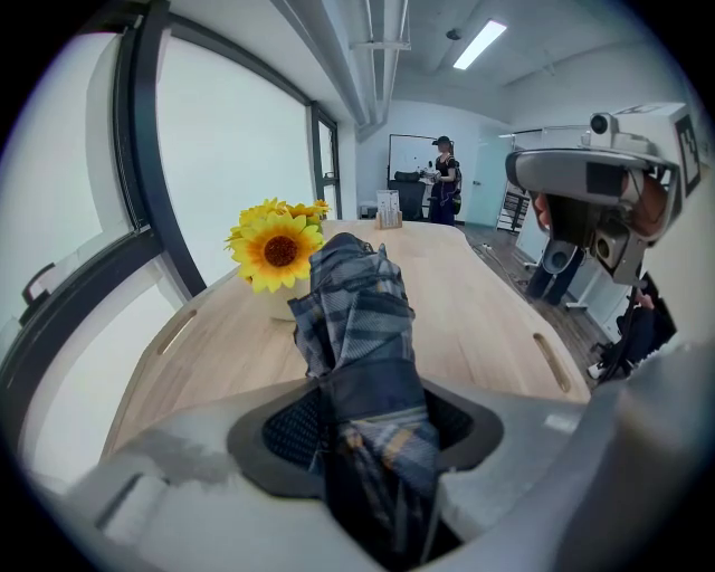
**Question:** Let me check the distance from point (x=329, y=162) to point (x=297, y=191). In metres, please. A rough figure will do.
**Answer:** 1.00 metres

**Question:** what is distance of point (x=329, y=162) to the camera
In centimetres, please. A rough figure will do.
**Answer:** 190 centimetres

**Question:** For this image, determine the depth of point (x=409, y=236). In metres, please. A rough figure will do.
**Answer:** 0.56 metres

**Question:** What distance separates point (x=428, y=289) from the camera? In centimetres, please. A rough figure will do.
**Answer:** 31 centimetres

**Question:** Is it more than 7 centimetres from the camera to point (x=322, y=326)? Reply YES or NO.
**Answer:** YES

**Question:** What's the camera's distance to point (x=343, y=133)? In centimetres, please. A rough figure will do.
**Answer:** 181 centimetres

